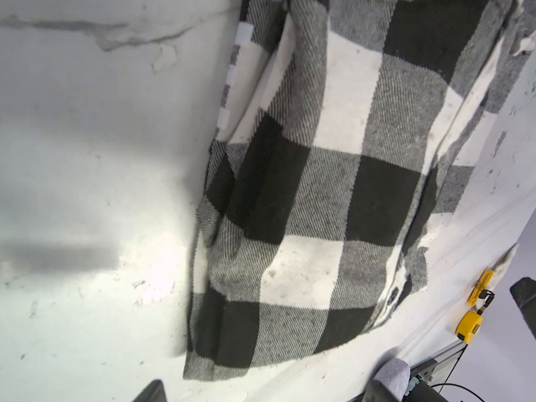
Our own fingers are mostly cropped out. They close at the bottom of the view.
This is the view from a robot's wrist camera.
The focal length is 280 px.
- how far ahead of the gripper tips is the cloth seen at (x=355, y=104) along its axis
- 0.064 m.
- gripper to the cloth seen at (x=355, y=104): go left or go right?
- Right.
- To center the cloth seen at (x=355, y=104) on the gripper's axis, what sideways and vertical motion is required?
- 0.037 m right, 0.084 m up.
